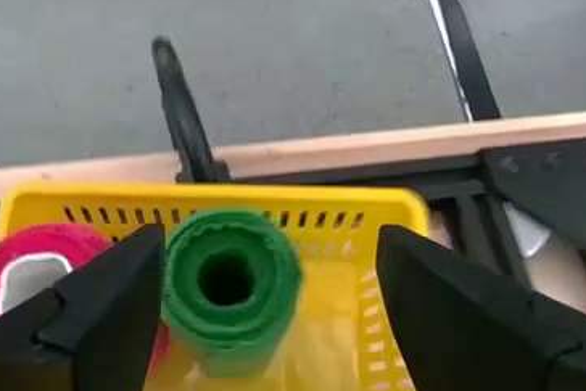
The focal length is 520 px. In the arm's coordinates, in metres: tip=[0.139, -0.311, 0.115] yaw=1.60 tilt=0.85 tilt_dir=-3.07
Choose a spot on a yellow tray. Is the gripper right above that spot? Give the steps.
Yellow tray: pixel (353, 213)
Going straight down, the gripper lands at: (270, 270)
Gap right in the picture ≈ 0.035 m
Gap up in the picture ≈ 0.038 m
Picture right, in the arm's axes = (cos(yaw), sin(yaw)) = (cos(1.60), sin(1.60)) = (-0.029, 1.000)
Picture up, in the arm's axes = (-sin(yaw), cos(yaw)) = (-1.000, -0.029)
Move = gap right × picture right + gap up × picture up = 0.035 × (-0.029, 1.000) + 0.038 × (-1.000, -0.029) = (-0.039, 0.034) m
Goal = tip + move = (0.139, -0.311) + (-0.039, 0.034) = (0.100, -0.277) m
Distance to move = √((-0.039)² + 0.034²) = 0.052 m
Lined up (within 0.02 m)? 0.052 ≥ 0.02, so no
